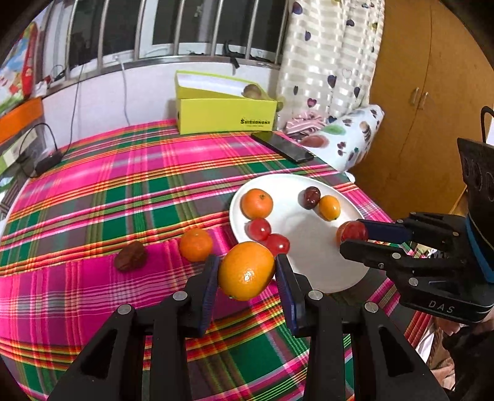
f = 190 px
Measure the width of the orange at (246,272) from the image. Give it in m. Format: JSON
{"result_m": 0.030}

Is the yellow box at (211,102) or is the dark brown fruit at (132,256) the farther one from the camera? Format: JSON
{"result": "yellow box"}

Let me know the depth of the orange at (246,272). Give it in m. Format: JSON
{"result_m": 0.100}

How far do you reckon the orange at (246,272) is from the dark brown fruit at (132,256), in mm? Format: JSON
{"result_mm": 132}

